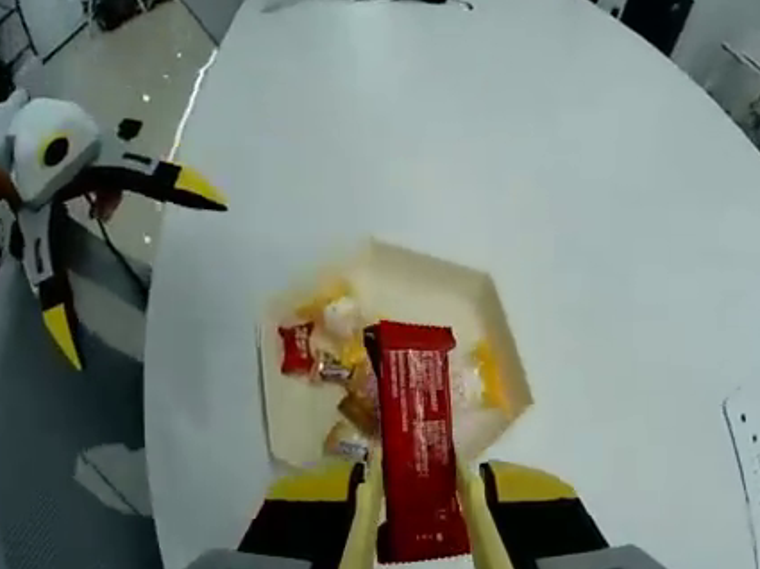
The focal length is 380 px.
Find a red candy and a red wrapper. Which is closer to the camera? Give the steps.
Red candy: pixel (297, 335), depth ≈ 30.1 cm
Red wrapper: pixel (424, 526), depth ≈ 11.8 cm
Compare the depths: 11.8 < 30.1
Answer: red wrapper
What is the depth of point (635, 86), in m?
0.618
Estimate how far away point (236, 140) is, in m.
0.437
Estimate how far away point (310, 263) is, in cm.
35.5
